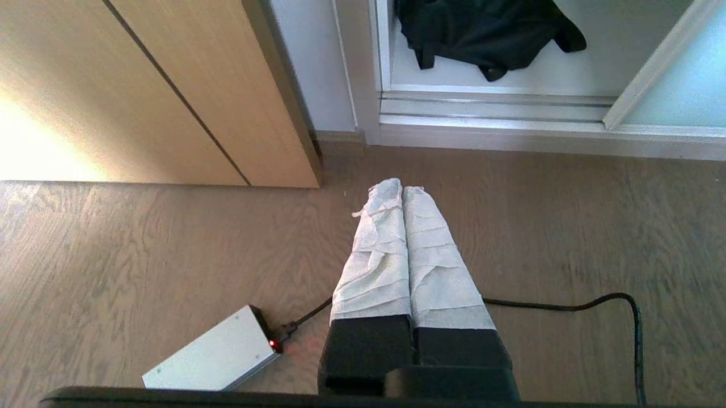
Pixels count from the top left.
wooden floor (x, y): (142,243)
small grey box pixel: (212,357)
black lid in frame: N
